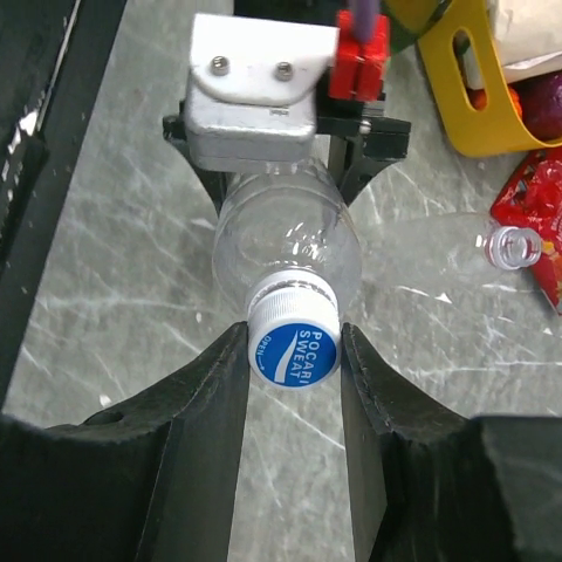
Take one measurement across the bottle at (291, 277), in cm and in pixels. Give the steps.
True size ≈ 6.0 cm
Edge pixels: (222, 291), (361, 264)
Apparent size = √((361 − 222)² + (291 − 264)²) = 142 px
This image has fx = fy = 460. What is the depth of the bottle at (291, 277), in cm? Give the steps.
Depth = focal length × true size / apparent size = 460 × 6.0 / 142 = 19.4 cm
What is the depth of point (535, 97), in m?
0.495
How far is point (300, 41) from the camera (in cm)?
14.7
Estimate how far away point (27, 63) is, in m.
0.367
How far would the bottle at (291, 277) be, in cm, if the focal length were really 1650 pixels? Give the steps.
Depth = focal length × true size / apparent size = 1650 × 6.0 / 142 = 69.7 cm
